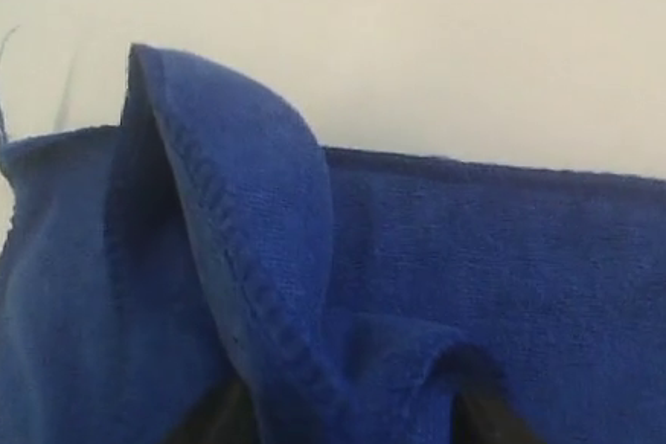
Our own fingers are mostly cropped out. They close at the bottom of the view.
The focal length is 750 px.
### Sideways, where's the blue towel at pixel (654, 321) compared to the fingertips in cm? Roughly is fine. Say it as you would aloud.
Right: six centimetres.

### What's the depth to the blue towel at pixel (654, 321) in cm? Roughly is fine. Say it as you would aloud.
Sixteen centimetres.

